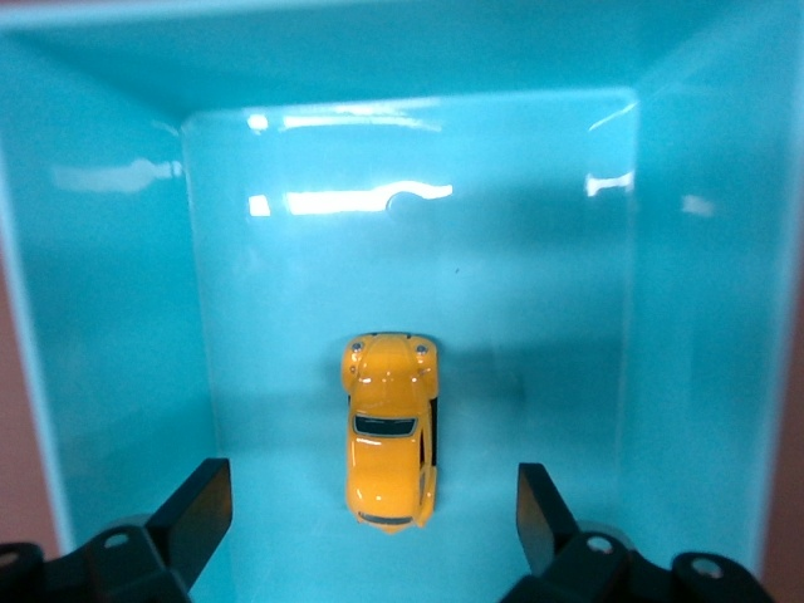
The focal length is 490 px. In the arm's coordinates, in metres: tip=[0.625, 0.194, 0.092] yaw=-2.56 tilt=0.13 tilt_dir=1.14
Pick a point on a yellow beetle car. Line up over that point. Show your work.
Yellow beetle car: pixel (391, 440)
Going straight down, the gripper lands at: (396, 424)
Gap right in the picture ≈ -0.002 m
Gap up in the picture ≈ -0.007 m
Picture right, in the arm's axes = (cos(yaw), sin(yaw)) = (cos(-2.56), sin(-2.56)) = (-0.836, -0.549)
Picture up, in the arm's axes = (-sin(yaw), cos(yaw)) = (0.549, -0.836)
Move = gap right · picture right + gap up · picture up = -0.002 · (-0.836, -0.549) + (-0.007) · (0.549, -0.836) = (-0.002, 0.007) m
Goal = tip + move = (0.625, 0.194) + (-0.002, 0.007) = (0.623, 0.201) m
Length of the move = √((-0.002)² + 0.007²) = 0.007 m
Lined up to begin with (within 0.02 m)? 0.007 < 0.02, so yes
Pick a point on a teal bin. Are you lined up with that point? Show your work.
Teal bin: pixel (114, 315)
Going straight down, the gripper lands at: (396, 424)
Gap right in the picture ≈ -0.107 m
Gap up in the picture ≈ 0.056 m
Picture right, in the arm's axes = (cos(yaw), sin(yaw)) = (cos(-2.56), sin(-2.56)) = (-0.836, -0.549)
Picture up, in the arm's axes = (-sin(yaw), cos(yaw)) = (0.549, -0.836)
Move = gap right · picture right + gap up · picture up = -0.107 · (-0.836, -0.549) + 0.056 · (0.549, -0.836) = (0.120, 0.012) m
Goal = tip + move = (0.625, 0.194) + (0.120, 0.012) = (0.745, 0.206) m
Length of the move = √(0.120² + 0.012²) = 0.121 m
Lined up (within 0.02 m)? 0.121 ≥ 0.02, so no
